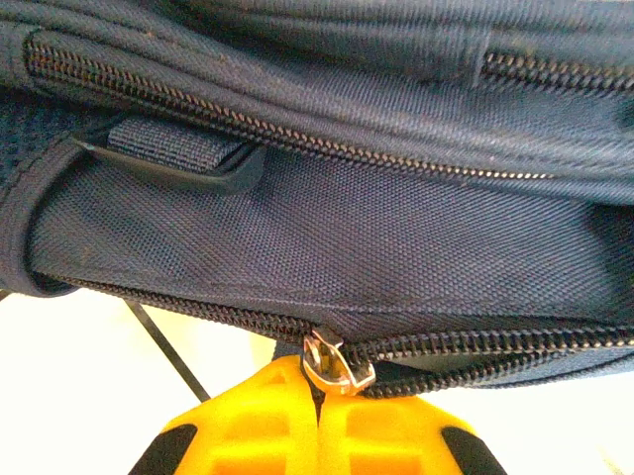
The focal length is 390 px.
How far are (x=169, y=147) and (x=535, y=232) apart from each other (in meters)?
0.085

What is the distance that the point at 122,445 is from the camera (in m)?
0.138

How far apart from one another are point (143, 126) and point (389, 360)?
7.5 centimetres

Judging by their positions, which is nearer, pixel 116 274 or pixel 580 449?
pixel 116 274

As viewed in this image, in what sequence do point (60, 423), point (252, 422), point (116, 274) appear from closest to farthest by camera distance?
point (252, 422) < point (116, 274) < point (60, 423)

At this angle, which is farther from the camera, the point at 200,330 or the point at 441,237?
the point at 200,330

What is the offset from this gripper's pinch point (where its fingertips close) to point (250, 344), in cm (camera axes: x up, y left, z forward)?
(-0.5, 2.5, 5.1)

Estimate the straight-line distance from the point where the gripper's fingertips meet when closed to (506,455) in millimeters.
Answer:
95

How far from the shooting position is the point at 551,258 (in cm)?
8.7

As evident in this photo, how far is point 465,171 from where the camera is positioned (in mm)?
86

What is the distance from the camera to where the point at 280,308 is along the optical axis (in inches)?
3.49

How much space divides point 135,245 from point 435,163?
0.071 meters

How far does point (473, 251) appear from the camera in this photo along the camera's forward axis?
8.8 cm

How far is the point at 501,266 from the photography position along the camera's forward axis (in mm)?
87

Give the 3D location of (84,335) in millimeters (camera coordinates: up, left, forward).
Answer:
(-35, 85, 143)

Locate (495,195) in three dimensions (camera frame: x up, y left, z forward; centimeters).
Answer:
(1.0, -4.2, 9.0)

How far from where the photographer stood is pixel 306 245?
9.1 centimetres

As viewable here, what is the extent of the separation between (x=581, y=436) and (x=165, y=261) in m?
0.159

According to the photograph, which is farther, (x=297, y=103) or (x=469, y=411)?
(x=469, y=411)

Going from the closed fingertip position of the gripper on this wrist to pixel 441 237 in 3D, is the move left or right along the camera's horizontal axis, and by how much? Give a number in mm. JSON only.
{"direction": "right", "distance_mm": 27}

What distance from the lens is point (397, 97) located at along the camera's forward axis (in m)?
0.081

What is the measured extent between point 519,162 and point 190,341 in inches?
4.78

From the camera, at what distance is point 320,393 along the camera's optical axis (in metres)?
0.076

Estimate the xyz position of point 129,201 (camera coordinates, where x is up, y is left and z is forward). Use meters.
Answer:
(0.009, 0.044, 0.093)

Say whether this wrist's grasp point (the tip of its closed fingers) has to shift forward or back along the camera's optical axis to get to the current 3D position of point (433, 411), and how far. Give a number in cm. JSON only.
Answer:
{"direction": "back", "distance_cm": 2.5}

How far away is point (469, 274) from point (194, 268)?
0.062m

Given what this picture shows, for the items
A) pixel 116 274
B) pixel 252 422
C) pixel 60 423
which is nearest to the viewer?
pixel 252 422
